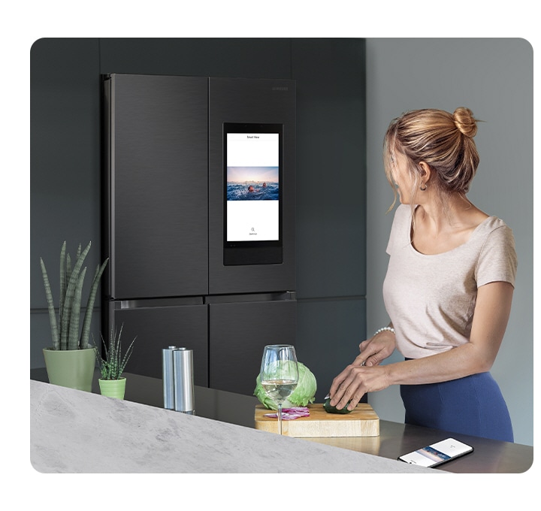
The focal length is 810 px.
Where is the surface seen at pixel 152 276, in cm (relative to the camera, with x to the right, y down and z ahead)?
(-54, 10, 368)

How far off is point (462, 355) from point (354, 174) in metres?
2.28

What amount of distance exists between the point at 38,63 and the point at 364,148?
5.56 feet

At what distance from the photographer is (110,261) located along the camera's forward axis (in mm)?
3635

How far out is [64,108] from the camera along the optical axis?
11.9ft

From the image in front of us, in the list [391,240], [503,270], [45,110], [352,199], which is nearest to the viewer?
[503,270]

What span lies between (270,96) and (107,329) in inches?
53.0

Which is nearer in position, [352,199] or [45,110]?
[45,110]

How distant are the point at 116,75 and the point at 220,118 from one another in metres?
0.52

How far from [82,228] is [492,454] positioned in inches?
95.3

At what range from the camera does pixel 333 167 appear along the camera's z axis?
4.20 m

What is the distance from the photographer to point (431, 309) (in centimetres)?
223

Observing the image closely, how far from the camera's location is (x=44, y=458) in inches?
85.8

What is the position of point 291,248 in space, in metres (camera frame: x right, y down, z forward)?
(0.10, -0.03, 3.94)

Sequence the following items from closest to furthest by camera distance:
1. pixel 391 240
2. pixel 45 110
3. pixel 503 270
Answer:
pixel 503 270, pixel 391 240, pixel 45 110

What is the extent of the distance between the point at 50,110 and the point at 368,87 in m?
1.65

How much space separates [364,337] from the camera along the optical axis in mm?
4320

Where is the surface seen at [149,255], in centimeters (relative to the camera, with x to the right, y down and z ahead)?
(-55, 0, 367)

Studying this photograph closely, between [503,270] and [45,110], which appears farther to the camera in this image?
[45,110]

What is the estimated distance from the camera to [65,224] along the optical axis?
363 cm

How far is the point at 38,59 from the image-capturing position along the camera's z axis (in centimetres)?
356

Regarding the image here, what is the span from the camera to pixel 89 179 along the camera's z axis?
3664mm

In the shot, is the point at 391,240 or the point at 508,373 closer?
the point at 391,240
